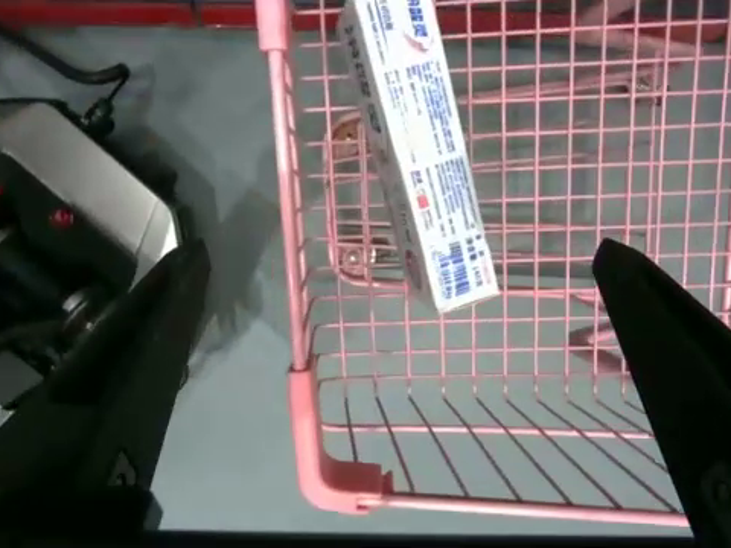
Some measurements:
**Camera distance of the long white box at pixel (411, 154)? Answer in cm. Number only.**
29.6

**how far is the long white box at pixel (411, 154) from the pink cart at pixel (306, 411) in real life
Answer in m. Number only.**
0.158

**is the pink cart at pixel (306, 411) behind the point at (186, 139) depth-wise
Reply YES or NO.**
NO.

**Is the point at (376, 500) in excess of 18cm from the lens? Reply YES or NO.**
YES.

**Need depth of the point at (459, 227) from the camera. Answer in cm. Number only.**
30.3

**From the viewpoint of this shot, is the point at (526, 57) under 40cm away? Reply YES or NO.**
NO.

